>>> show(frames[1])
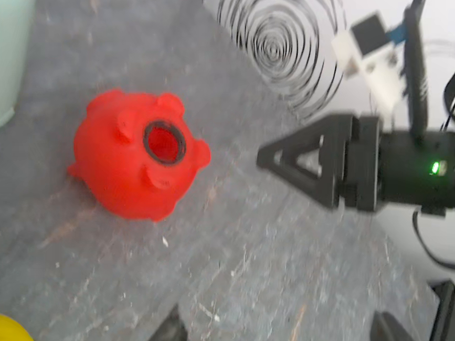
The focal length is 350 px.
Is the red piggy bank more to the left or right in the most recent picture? left
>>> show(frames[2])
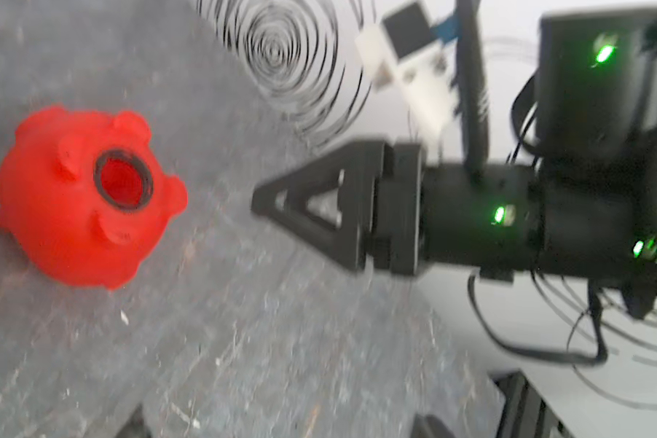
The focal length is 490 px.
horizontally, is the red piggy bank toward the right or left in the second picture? left
